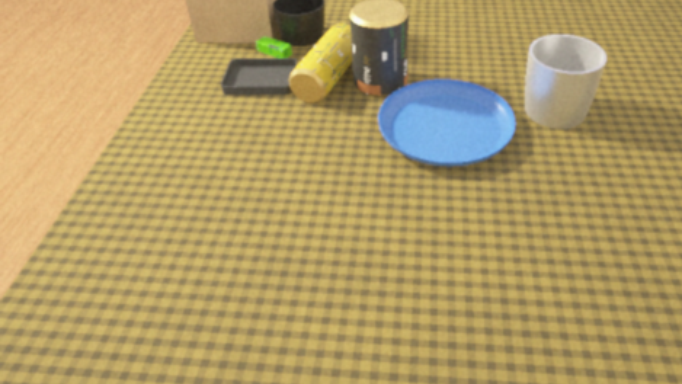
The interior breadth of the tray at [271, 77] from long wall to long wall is 6.9 cm.
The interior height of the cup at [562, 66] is 7.9 cm.
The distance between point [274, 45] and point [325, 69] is 14.3 cm.
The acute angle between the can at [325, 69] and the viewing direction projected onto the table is 27 deg.
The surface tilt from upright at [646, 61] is 90 deg.
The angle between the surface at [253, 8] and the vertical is 0 deg.
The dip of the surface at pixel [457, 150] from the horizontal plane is 0 deg.
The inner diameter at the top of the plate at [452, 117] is 16.3 cm.
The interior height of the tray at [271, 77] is 1.2 cm.
